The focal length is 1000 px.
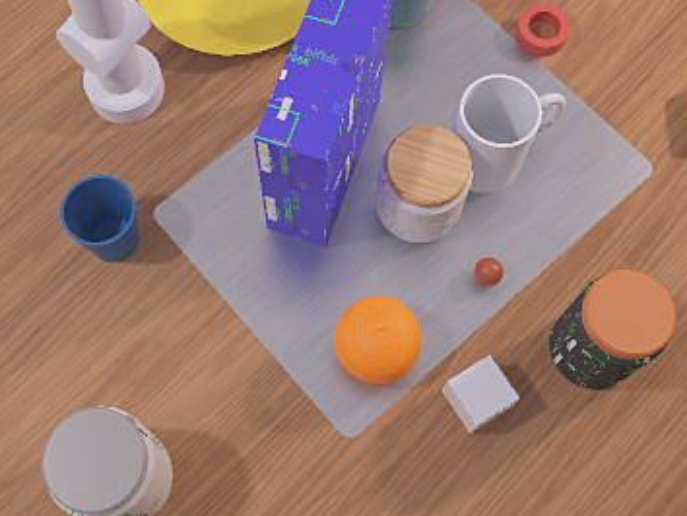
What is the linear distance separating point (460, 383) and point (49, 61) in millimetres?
518

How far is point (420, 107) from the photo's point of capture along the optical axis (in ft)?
3.23

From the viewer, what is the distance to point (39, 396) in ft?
2.91

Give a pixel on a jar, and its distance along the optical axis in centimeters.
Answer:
(424, 183), 85.1 centimeters

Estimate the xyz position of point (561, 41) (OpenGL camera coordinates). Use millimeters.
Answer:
(213, 212, -988)

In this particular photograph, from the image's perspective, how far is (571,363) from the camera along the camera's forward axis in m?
0.86

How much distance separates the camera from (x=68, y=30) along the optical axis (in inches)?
33.14

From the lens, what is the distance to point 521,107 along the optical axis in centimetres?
90.9

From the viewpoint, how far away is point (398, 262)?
0.93m

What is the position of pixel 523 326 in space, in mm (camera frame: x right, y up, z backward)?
(160, -61, -918)

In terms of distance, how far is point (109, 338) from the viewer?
90.5 cm

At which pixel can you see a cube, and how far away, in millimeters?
(480, 394), 854 millimeters

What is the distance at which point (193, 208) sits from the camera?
3.103ft
